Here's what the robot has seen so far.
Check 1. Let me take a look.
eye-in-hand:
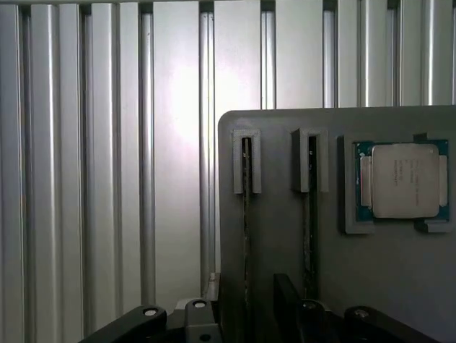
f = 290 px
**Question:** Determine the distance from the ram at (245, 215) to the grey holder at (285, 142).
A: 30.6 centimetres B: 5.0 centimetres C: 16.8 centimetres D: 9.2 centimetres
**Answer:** B

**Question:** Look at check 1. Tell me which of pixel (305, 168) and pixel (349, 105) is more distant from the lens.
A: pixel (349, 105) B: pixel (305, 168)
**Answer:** A

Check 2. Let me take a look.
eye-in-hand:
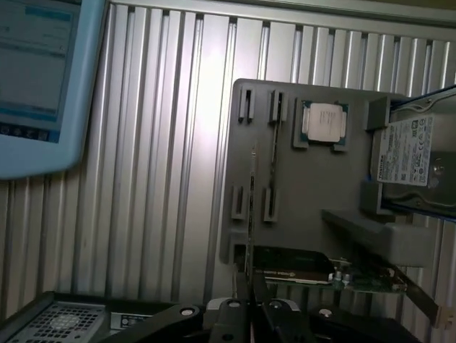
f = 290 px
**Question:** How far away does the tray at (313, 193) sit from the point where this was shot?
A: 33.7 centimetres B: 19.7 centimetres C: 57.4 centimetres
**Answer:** A

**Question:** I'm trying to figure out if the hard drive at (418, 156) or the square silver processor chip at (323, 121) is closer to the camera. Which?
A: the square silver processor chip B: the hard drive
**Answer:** B

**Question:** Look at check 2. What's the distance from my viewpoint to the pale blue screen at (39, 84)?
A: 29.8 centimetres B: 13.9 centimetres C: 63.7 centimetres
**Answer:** A

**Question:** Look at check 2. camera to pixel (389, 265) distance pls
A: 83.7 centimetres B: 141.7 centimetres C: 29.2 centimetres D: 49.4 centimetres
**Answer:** C

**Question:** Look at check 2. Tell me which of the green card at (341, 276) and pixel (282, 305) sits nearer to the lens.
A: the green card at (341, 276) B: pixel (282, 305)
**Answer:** B

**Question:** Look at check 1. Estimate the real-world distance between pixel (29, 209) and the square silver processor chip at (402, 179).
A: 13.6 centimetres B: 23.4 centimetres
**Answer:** B

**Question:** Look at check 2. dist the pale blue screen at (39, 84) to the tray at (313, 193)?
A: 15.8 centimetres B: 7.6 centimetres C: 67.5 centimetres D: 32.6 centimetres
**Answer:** D

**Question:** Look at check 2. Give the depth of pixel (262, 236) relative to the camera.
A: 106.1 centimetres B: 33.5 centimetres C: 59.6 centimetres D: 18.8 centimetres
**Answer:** B

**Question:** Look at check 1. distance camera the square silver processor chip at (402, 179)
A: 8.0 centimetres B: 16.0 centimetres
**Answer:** B

